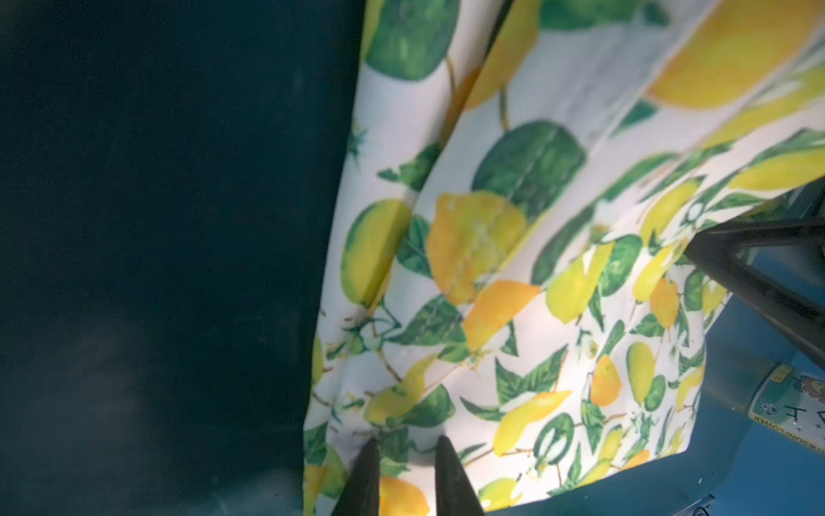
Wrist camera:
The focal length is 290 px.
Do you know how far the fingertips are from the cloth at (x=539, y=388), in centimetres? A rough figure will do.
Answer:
5 centimetres
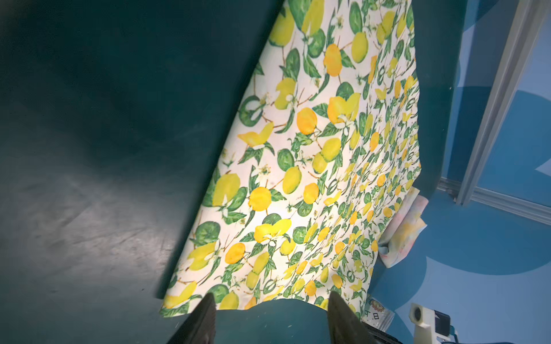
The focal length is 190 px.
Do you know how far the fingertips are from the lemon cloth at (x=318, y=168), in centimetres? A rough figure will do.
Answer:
14 centimetres
